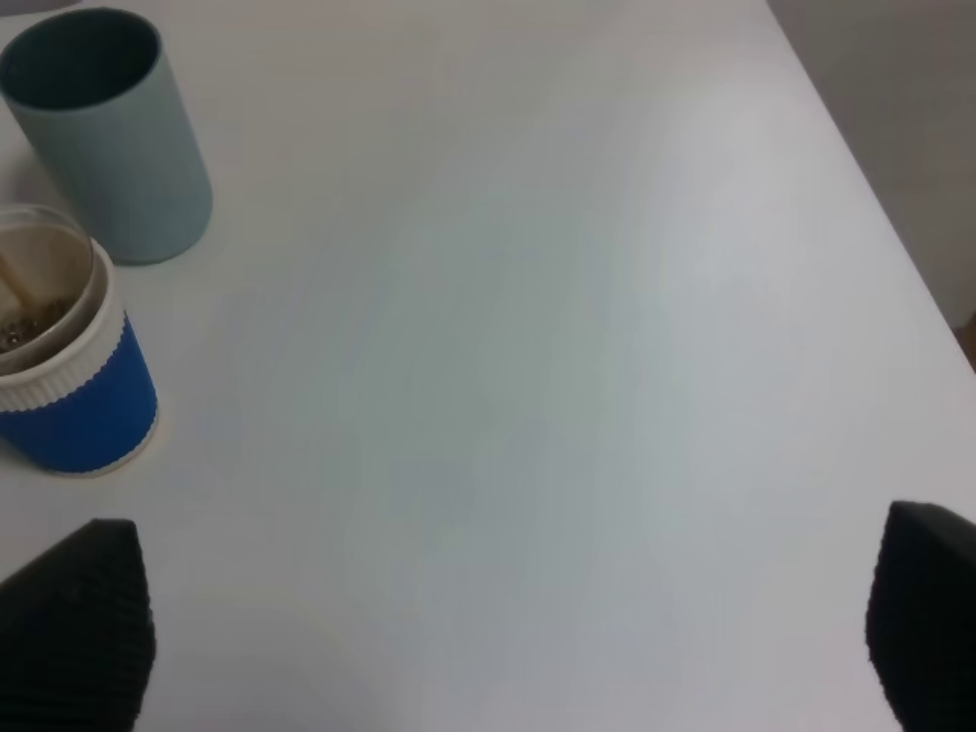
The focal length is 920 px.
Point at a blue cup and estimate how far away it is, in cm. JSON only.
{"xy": [60, 382], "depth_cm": 32.5}
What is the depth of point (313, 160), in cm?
50.2
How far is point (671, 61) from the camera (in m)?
0.546
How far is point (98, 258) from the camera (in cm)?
34.5
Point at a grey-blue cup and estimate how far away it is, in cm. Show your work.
Position in the image: (109, 134)
Endpoints: (42, 162), (184, 111)
Apparent span = √((184 − 42)² + (162 − 111)²) = 151 px
Real span ≈ 6.4 cm
Depth = focal length × real span / apparent span = 920 × 6.4 / 151 = 39.0 cm
